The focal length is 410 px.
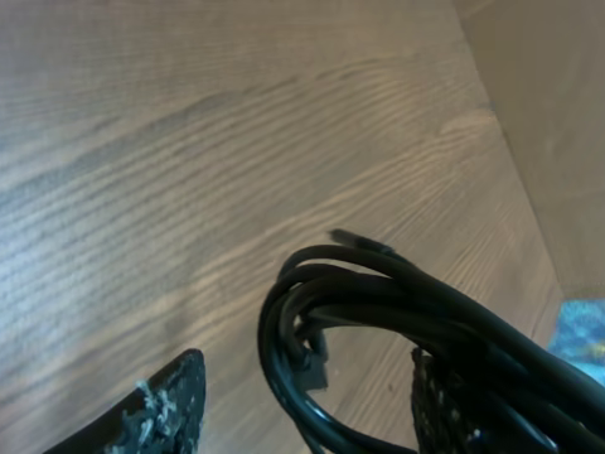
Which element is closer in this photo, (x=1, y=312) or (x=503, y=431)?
(x=503, y=431)

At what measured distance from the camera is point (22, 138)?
9.51 inches

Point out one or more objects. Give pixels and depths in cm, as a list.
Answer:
- cardboard wall (593,126): 68.1 cm

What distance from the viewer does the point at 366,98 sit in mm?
488

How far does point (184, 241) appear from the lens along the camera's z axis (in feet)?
0.967

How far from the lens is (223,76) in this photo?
0.351 meters

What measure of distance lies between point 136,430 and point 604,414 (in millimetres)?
77

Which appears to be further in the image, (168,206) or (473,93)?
(473,93)

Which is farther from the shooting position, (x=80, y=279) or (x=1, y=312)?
(x=80, y=279)

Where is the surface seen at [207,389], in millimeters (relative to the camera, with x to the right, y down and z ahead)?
(-65, 112, 283)

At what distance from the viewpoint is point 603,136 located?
0.678 metres

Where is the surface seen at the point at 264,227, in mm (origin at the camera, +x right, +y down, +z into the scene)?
(-32, 0, 345)

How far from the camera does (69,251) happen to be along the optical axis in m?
0.245

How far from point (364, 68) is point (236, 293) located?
33.3cm

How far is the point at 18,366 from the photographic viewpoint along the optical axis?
0.218 meters

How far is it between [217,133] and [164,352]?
0.172 m

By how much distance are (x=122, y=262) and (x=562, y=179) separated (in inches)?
30.50

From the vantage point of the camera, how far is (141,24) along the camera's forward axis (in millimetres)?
310
